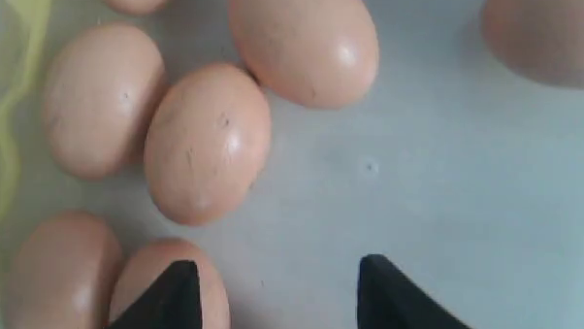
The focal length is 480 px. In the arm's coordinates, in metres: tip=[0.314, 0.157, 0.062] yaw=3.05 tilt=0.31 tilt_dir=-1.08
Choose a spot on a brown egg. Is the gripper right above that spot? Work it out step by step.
Brown egg: pixel (63, 274)
Spot straight below the gripper: (305, 224)
Offset right in the picture ≈ -0.081 m
Offset up in the picture ≈ -0.013 m
Picture right, in the arm's axes = (cos(yaw), sin(yaw)) = (cos(3.05), sin(3.05)) = (-0.996, 0.091)
Picture up, in the arm's axes = (-sin(yaw), cos(yaw)) = (-0.091, -0.996)
Move = offset right × picture right + offset up × picture up = -0.081 × (-0.996, 0.091) + (-0.013) × (-0.091, -0.996) = (0.082, 0.006) m
Target = tip + move = (0.314, 0.157) + (0.082, 0.006) = (0.396, 0.163) m
Length of the move = √(0.082² + 0.006²) = 0.082 m
Lined up (within 0.02 m)? 0.082 ≥ 0.02, so no
